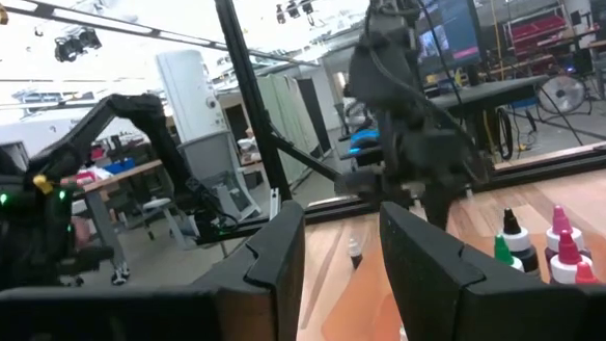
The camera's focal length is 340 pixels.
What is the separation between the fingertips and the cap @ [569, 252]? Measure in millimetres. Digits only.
255
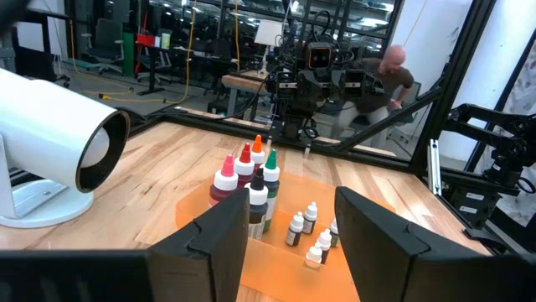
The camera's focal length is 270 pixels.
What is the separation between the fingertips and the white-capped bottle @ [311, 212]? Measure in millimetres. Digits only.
308
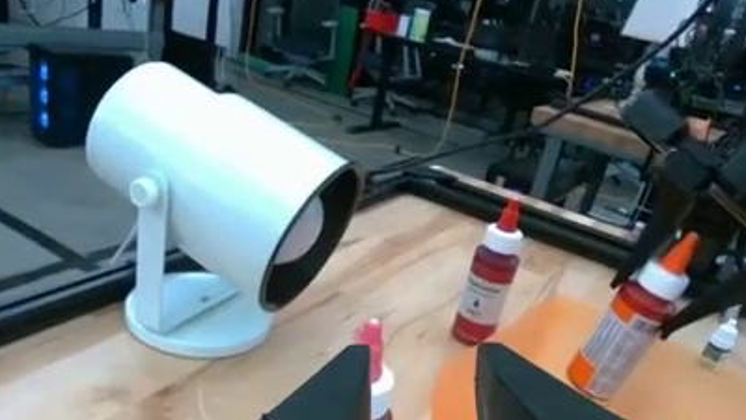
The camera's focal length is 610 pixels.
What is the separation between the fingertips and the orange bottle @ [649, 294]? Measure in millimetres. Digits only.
299
